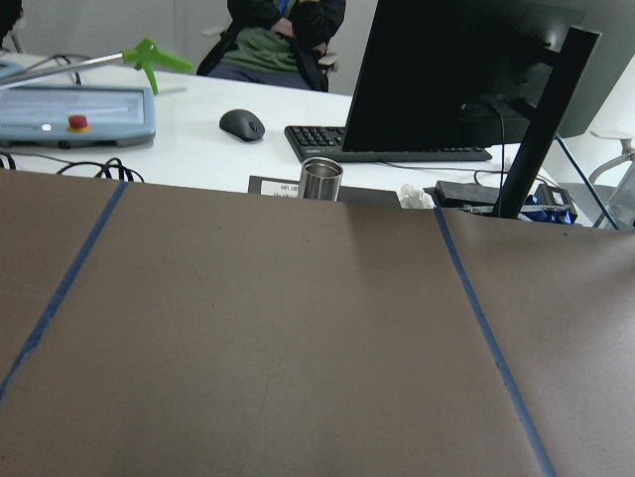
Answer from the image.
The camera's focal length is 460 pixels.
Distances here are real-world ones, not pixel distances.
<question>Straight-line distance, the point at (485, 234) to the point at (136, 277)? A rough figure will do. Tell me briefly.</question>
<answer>They're about 42 cm apart.</answer>
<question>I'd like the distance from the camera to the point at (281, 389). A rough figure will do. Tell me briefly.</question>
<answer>36 cm or so.</answer>
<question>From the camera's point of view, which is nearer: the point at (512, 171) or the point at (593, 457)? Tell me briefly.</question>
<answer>the point at (593, 457)</answer>
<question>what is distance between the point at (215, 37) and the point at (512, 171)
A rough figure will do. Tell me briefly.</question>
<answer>About 180 cm.</answer>
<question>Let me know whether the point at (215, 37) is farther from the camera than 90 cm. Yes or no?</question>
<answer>yes</answer>
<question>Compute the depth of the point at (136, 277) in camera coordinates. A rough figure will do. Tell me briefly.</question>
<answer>Approximately 44 cm.</answer>
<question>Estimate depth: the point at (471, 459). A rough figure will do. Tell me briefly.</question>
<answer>Maybe 34 cm.</answer>
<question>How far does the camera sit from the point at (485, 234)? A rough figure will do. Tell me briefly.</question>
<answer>Approximately 59 cm.</answer>
